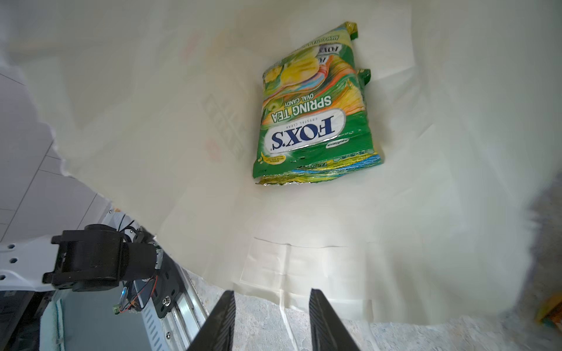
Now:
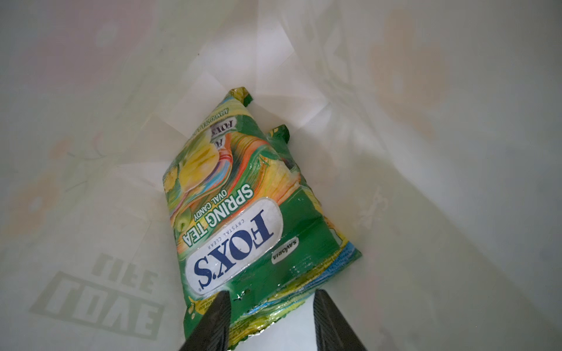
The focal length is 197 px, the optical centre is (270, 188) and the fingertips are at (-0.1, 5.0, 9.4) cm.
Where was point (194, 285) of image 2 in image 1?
[268, 146]
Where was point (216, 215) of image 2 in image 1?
[300, 109]
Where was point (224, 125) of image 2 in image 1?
[331, 48]
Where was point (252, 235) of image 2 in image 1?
[318, 129]
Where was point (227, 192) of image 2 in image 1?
[313, 96]
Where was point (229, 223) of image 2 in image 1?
[306, 116]
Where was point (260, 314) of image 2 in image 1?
[303, 176]
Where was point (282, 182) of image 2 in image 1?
[355, 102]
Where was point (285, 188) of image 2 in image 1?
[355, 106]
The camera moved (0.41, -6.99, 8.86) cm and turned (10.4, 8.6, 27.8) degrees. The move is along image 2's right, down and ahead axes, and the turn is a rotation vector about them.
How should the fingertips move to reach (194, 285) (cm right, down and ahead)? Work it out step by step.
Match in image 1: (268, 146)
Lens distortion: small, but non-square pixels can throw off triangulation
Depth ~ 16.0 cm
Right of the camera ~ -6.1 cm
Down from the camera ~ 7.3 cm
From the fingertips = (right, down, depth) - fingertips = (-6.1, 7.3, 16.0) - (-0.1, 5.0, 9.4) = (-6.0, 2.3, 6.6) cm
Between the fingers? no
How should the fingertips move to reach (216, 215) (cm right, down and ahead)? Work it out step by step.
Match in image 1: (300, 109)
Lens distortion: small, but non-square pixels can throw off triangulation
Depth ~ 16.1 cm
Right of the camera ~ -4.4 cm
Down from the camera ~ 2.0 cm
From the fingertips = (right, down, depth) - fingertips = (-4.4, 2.0, 16.1) - (-0.1, 5.0, 9.4) = (-4.3, -3.0, 6.7) cm
Between the fingers? no
